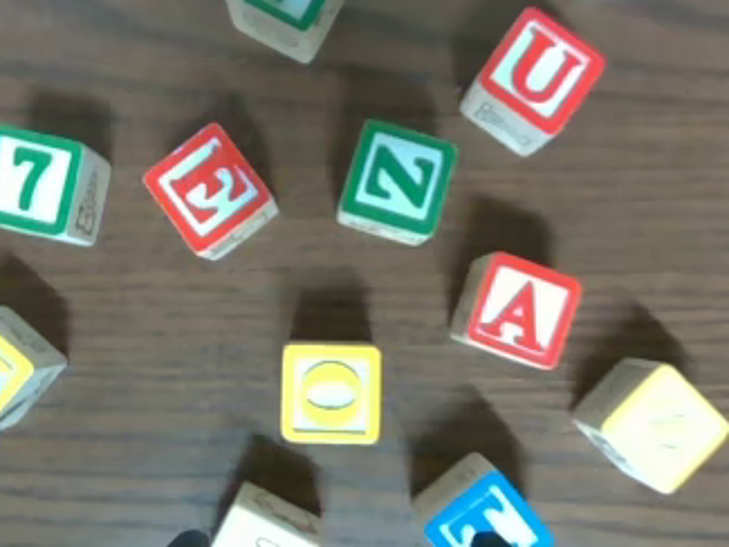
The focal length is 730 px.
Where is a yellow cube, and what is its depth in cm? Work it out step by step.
Location: (647, 418)
Endpoints: (613, 460), (690, 384)
Size in pixels = sqrt((690 - 613)**2 + (460 - 384)**2) = 108 px
True size ~ 3.3 cm
Distance = focal length * true size / size in pixels = 730 * 3.3 / 108 = 22.3 cm
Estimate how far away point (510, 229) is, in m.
0.253
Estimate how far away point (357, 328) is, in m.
0.252
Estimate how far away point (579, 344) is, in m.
0.253
